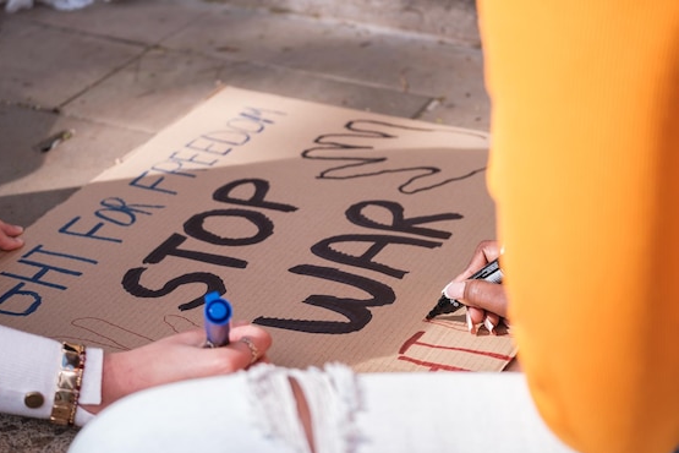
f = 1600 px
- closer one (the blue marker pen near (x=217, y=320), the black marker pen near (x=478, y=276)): blue marker pen
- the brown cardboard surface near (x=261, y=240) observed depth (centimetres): 171.7
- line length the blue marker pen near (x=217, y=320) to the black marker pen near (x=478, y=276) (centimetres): 31.2
